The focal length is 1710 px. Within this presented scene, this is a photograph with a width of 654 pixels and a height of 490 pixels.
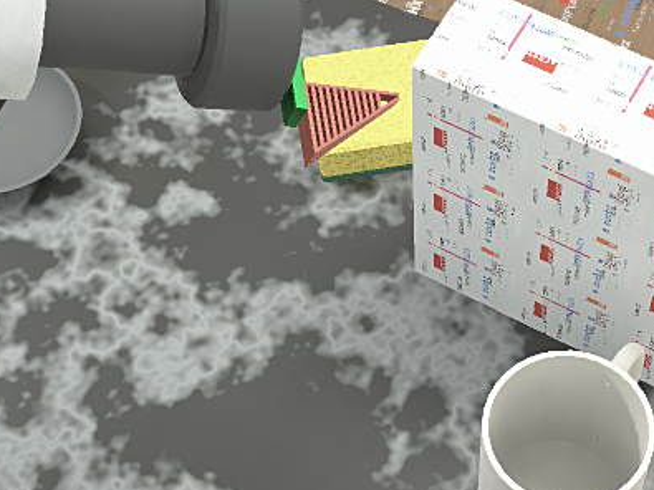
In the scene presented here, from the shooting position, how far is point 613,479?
0.96 meters

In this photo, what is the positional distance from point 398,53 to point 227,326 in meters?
0.21

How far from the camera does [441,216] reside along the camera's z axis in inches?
38.00

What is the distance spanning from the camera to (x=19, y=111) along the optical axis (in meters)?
1.11

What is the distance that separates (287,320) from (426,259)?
91 mm

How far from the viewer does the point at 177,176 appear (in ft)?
3.56

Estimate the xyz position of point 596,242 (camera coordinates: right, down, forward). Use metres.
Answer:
(0.142, -0.001, 0.896)

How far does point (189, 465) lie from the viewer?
3.232ft

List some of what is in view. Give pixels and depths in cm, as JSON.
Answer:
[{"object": "box", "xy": [570, 177], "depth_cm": 85.9}, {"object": "mug", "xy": [567, 456], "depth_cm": 97.1}]

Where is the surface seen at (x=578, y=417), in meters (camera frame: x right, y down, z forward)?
(0.140, 0.096, 0.943)

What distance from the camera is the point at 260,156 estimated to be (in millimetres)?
1088

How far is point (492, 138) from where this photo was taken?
2.850ft

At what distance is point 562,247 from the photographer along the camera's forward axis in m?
0.92
